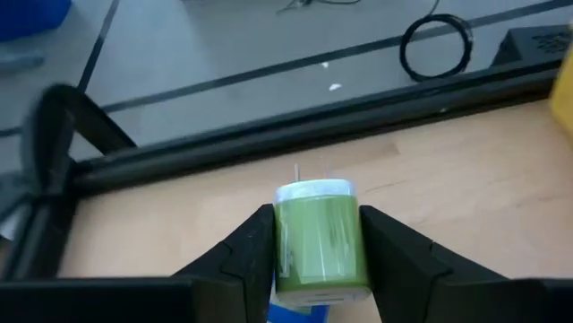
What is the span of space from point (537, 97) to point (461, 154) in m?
0.066

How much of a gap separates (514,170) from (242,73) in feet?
4.886

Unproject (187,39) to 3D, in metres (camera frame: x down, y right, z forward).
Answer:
(-0.765, -0.618, 1.762)

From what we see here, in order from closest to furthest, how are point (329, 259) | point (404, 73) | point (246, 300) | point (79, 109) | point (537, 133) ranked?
point (246, 300) → point (329, 259) → point (537, 133) → point (79, 109) → point (404, 73)

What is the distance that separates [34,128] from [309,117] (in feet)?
0.562

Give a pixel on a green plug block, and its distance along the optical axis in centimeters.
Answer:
[320,241], 8.3 centimeters

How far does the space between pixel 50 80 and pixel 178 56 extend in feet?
2.637

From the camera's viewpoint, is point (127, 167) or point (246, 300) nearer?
point (246, 300)

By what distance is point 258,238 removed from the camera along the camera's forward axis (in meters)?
0.077

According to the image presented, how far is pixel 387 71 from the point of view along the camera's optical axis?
1.365 m

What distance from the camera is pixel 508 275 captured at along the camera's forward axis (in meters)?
0.137

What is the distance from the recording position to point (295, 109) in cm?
133.8

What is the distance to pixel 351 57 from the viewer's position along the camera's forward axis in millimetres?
1457

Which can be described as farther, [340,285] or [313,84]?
[313,84]

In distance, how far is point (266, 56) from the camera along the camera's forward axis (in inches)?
62.03

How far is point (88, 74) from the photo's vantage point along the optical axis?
5.626 feet

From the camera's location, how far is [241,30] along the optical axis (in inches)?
68.16

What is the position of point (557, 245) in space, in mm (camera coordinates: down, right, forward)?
(39, 131, 140)
